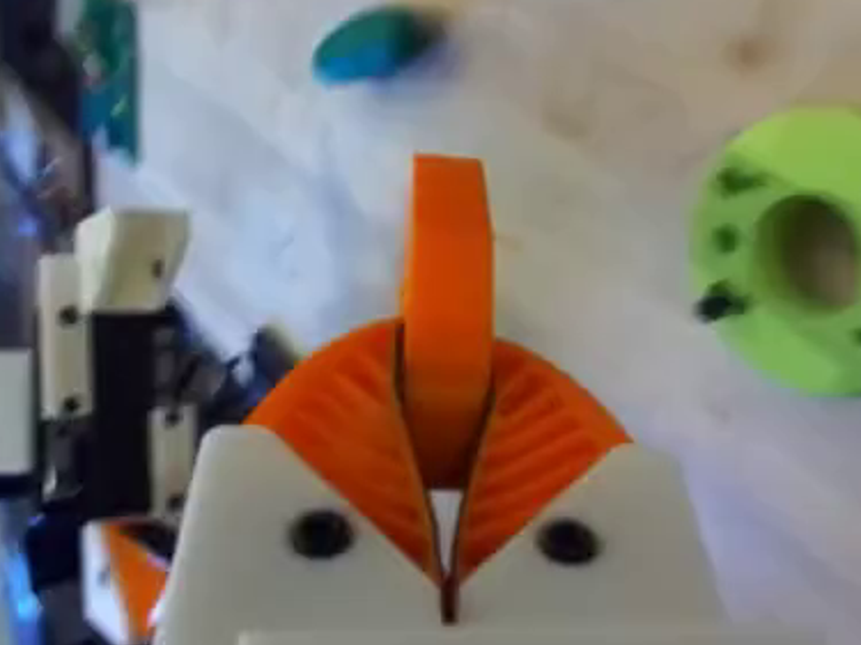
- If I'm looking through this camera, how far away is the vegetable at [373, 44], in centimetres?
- ~40.3 cm
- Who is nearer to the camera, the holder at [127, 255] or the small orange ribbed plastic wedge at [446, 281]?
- the small orange ribbed plastic wedge
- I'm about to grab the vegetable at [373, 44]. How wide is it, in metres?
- ~0.034 m
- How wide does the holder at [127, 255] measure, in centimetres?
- ~4.6 cm
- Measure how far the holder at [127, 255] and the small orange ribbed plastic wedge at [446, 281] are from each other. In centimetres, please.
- ~23.6 cm
